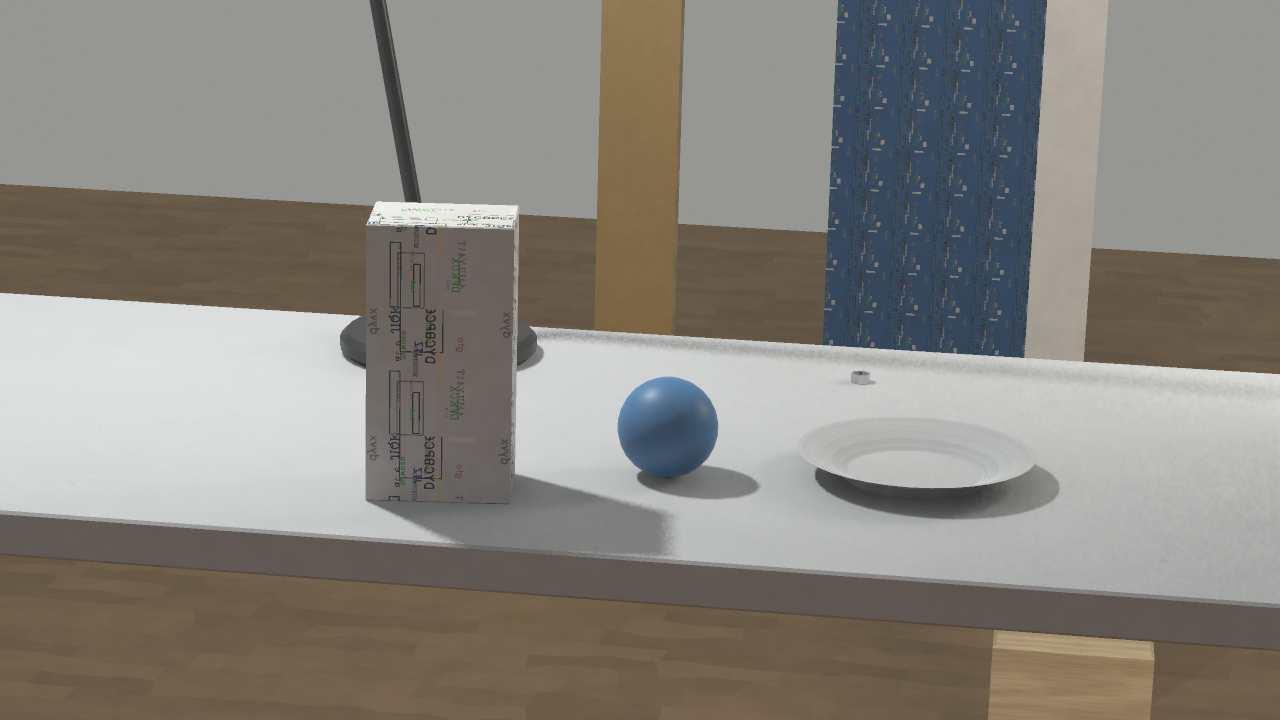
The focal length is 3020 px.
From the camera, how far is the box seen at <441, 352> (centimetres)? Approximately 191 cm.
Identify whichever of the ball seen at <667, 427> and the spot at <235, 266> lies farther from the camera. The spot at <235, 266>.
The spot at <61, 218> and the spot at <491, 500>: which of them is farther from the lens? The spot at <61, 218>.
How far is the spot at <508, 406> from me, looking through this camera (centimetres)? Approximately 192 cm.
